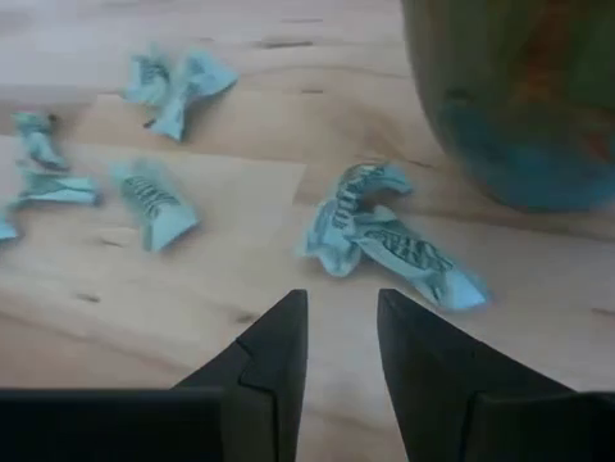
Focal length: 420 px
> Depth check: is pixel (318,404) in front of the brown handled mug at (572,90) from the camera's point of view?
nope
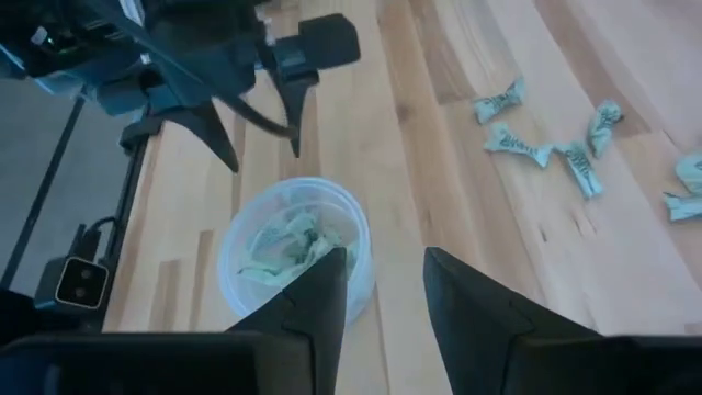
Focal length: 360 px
> Depth check: is the cup at (296,250) in front of pixel (44,123) from the camera's point of view?
yep
